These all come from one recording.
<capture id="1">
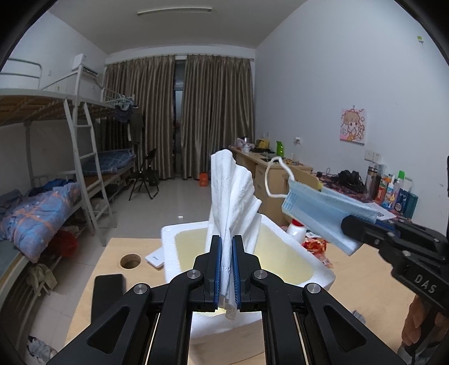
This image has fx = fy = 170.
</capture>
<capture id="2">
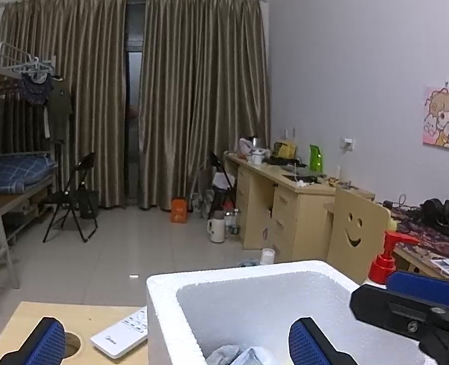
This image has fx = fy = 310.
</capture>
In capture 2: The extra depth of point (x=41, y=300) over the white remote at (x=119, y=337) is 114.8cm.
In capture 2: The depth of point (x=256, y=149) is 280.4cm.
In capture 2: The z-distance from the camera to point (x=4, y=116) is 295.7cm.
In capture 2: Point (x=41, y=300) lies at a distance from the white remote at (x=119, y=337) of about 156.0cm.
